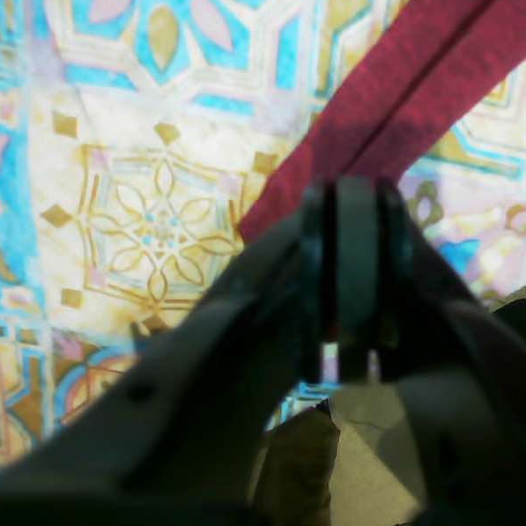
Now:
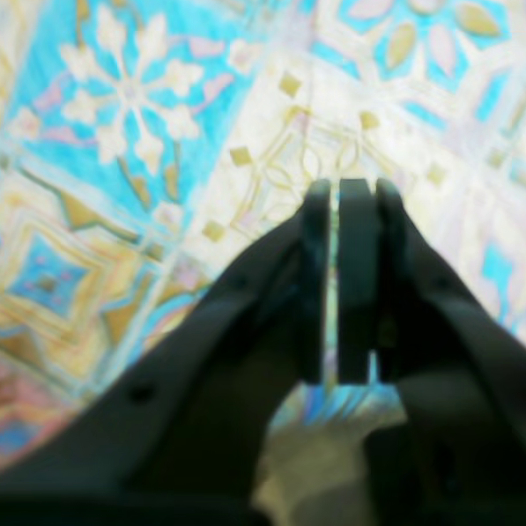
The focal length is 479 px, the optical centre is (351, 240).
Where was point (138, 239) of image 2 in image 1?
[3, 330]
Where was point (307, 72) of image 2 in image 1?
[77, 104]
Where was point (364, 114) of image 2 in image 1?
[159, 127]
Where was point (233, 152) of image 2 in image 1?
[46, 215]
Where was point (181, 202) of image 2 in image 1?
[22, 282]
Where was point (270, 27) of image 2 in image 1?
[18, 66]
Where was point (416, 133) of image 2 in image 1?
[224, 127]
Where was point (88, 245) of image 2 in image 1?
out of view
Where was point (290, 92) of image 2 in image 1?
[70, 133]
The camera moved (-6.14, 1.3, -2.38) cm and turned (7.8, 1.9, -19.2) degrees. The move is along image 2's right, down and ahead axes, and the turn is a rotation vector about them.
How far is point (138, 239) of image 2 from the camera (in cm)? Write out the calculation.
In image 1: (3, 330)
Lens distortion: small
With the camera's turn undone = (3, 330) rotated by (-7.8, -1.9, 19.2) degrees = (-50, 272)
Disparity in x = -50 − 138 = -188 px
Pixels from centre = -50 − 351 = -401 px
Depth = (focal length × move right − pixels from centre × move ahead) ÷ disparity = (479 × (-6.14) − (-401) × (-2.38)) ÷ (-188) = (-2941.06 − 954.38) ÷ (-188) = -3895.44 ÷ (-188) = 20.7 cm
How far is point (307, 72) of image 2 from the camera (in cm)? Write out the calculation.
In image 1: (77, 104)
Lens distortion: small
With the camera's turn undone = (77, 104) rotated by (-7.8, -1.9, 19.2) degrees = (116, 87)
Disparity in x = 116 − 307 = -191 px
Pixels from centre = 116 − 351 = -235 px
Depth = (focal length × move right − pixels from centre × move ahead) ÷ disparity = (479 × (-6.14) − (-235) × (-2.38)) ÷ (-191) = (-2941.06 − 559.3) ÷ (-191) = -3500.36 ÷ (-191) = 18.3 cm
